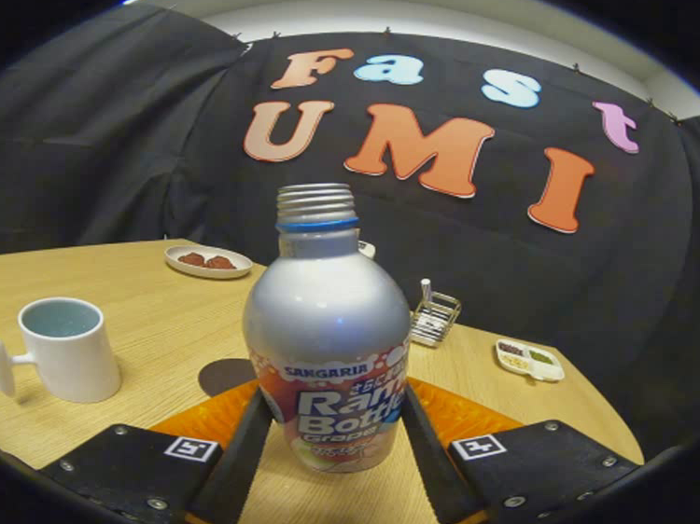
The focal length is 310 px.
The span of the bottle located at [329, 339] from edge to edge is 5.8 cm.
Along the camera's viewing axis, the little dish located at [529, 360] is 48.9 cm out.
